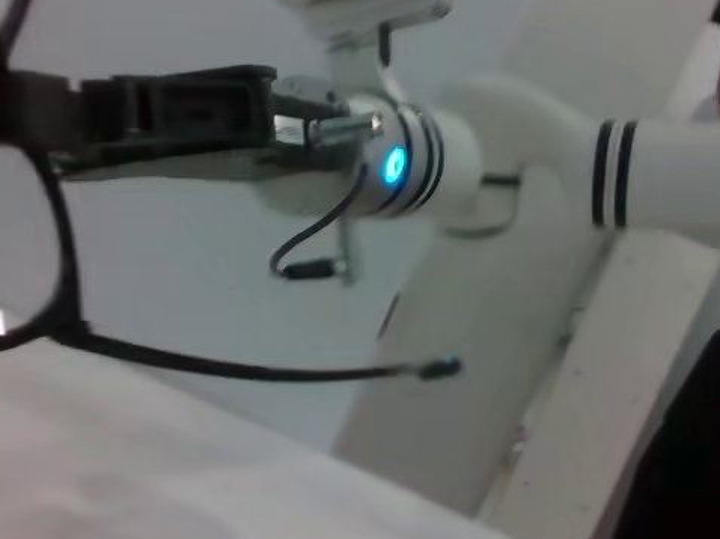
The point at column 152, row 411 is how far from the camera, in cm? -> about 71.6 cm
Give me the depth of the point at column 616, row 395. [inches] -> about 70.7 in
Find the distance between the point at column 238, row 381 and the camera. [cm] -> about 80.0 cm
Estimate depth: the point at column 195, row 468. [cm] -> about 63.6 cm
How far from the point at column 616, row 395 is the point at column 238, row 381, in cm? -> about 117.5 cm
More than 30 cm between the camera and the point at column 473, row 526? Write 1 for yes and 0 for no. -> 1
